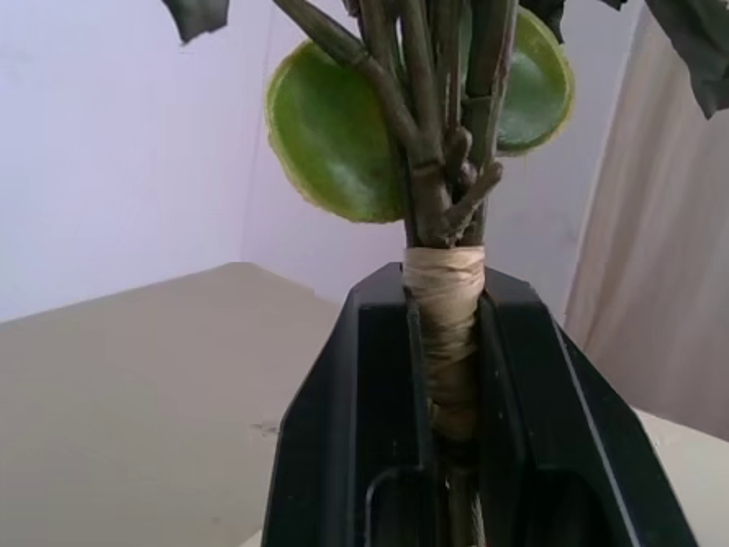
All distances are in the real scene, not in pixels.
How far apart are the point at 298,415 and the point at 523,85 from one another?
0.204 ft

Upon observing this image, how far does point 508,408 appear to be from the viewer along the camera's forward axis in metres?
0.07

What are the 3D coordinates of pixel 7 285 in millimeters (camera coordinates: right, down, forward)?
(-370, 13, 668)

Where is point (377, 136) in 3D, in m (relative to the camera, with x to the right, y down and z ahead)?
(0.002, -0.019, 0.087)

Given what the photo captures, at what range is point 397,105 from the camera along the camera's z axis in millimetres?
81

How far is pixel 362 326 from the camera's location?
7.9 centimetres

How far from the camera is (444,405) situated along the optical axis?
0.08 metres

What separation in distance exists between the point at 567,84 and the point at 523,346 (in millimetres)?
51

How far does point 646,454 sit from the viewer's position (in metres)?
0.07

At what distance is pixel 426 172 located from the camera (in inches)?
3.21

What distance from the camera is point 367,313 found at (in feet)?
0.27

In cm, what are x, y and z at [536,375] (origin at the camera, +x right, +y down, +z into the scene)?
(1.8, 1.1, 7.0)

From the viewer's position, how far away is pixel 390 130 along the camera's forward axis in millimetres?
84

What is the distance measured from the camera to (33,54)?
61.7cm
